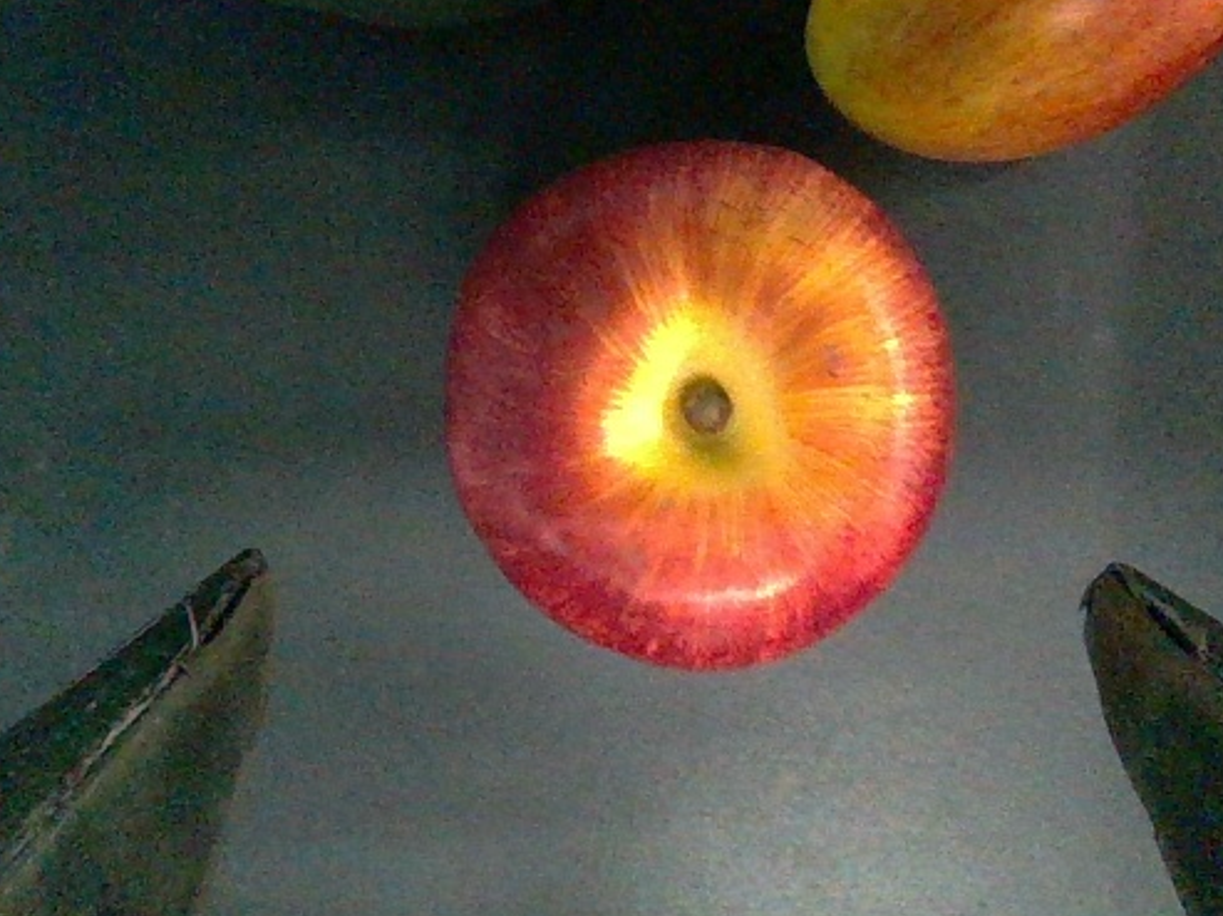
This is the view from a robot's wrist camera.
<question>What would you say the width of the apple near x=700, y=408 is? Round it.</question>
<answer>Best guess: 0.07 m.</answer>
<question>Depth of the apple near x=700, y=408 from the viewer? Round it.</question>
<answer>0.13 m, roughly.</answer>
